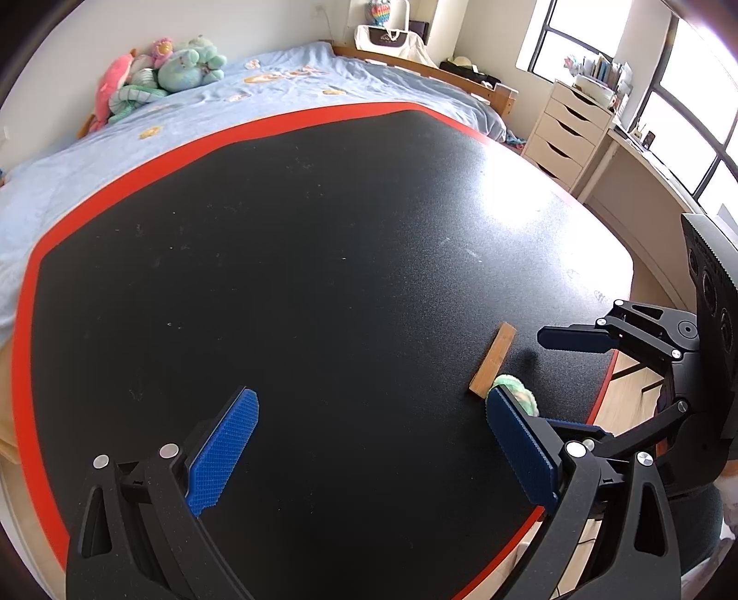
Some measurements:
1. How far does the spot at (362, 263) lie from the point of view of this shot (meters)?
0.197 m
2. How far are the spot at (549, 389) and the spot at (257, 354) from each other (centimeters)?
19.0 cm
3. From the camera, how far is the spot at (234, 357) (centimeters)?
14.7 cm
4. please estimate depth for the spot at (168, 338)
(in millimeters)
145 mm
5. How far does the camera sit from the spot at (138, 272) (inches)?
6.5 in
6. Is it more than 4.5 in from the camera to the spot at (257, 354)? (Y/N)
Y
